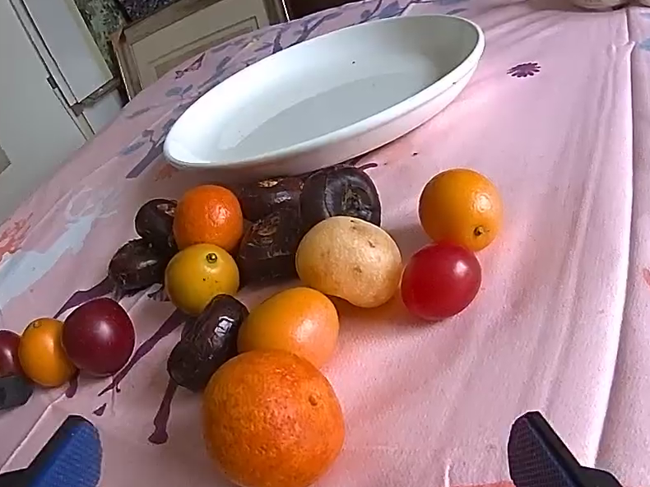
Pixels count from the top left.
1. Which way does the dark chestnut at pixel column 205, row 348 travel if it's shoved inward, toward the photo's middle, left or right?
right
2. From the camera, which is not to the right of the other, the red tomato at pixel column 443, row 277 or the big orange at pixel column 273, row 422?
the big orange
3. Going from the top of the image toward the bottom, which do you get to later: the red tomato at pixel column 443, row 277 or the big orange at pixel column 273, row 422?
the big orange
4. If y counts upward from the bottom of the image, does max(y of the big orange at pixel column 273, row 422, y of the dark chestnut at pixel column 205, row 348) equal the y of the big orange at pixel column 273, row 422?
no
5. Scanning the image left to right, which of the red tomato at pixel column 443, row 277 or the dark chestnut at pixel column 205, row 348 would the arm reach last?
the red tomato
